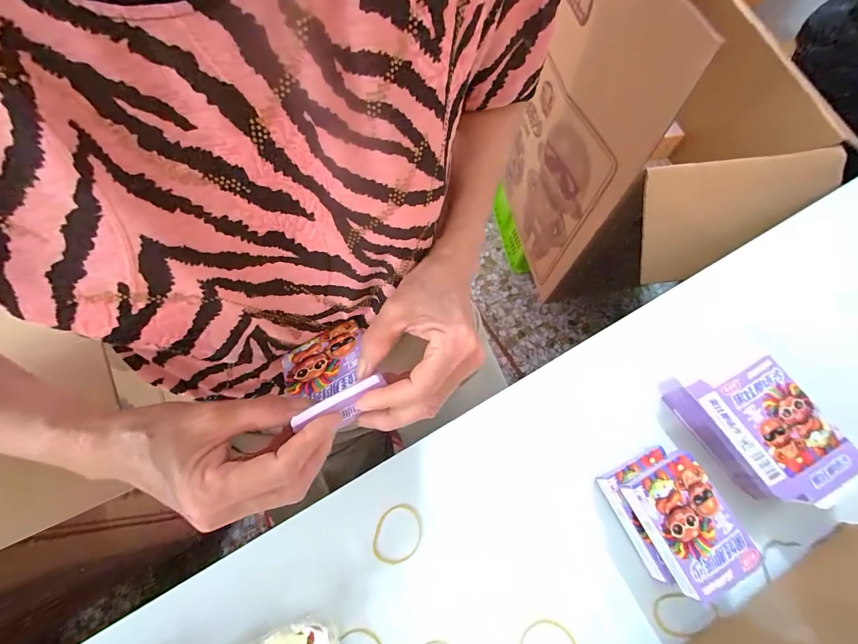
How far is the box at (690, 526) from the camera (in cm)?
29.6
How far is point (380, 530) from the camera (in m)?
0.321
